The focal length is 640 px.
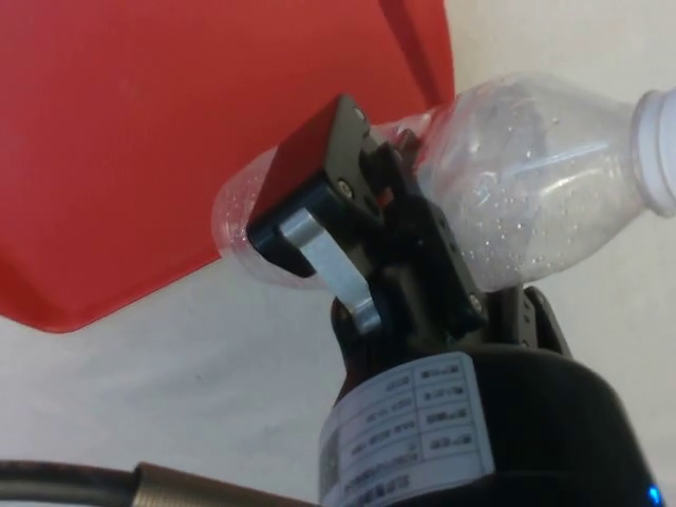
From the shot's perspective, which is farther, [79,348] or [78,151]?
[79,348]

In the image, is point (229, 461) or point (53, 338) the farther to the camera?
point (229, 461)

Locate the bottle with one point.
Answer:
[527, 180]

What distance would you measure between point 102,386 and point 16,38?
0.943ft

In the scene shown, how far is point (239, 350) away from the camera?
53.5 centimetres

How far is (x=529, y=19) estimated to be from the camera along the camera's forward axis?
400mm

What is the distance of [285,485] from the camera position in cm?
63.0

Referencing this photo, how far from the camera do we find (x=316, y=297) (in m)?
0.510

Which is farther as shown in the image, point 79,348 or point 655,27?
point 79,348

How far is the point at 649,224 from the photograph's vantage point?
1.588ft

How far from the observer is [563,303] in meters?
0.522

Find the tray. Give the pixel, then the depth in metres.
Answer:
(180,137), 0.429 metres

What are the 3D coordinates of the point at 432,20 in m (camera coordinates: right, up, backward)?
(0.055, 0.146, -0.387)

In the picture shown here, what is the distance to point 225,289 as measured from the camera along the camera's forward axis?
50.2cm

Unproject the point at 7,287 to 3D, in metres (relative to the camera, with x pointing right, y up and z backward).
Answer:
(-0.241, -0.017, -0.470)

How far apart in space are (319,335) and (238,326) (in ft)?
0.220

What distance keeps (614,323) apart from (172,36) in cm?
40.4

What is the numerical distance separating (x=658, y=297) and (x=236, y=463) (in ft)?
1.310

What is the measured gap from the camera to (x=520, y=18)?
399mm
